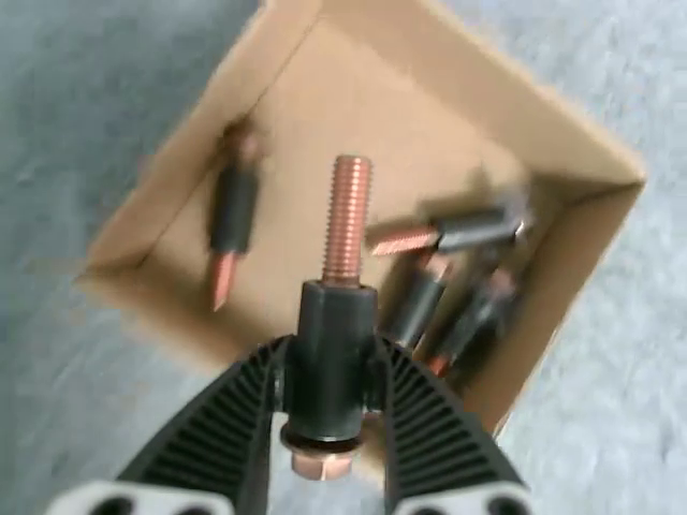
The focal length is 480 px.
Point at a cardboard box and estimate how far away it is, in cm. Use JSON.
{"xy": [384, 81], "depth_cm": 23.2}
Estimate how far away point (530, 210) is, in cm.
23.7
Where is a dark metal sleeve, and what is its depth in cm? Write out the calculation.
Position in the image: (237, 182)
Endpoints: (228, 252), (240, 168)
Size in pixels = √((240 - 228)² + (252 - 168)²) = 85 px
Actual size ≈ 3.6 cm
Depth = focal length × actual size / size in pixels = 480 × 3.6 / 85 = 20.3 cm
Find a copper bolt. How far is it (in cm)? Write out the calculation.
Position in the image: (351, 177)
Endpoints: (339, 286), (354, 156)
Size in pixels = √((354 - 339)² + (286 - 156)²) = 131 px
Actual size ≈ 3.3 cm
Depth = focal length × actual size / size in pixels = 480 × 3.3 / 131 = 12.1 cm
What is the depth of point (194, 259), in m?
0.21
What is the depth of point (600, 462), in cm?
23.6
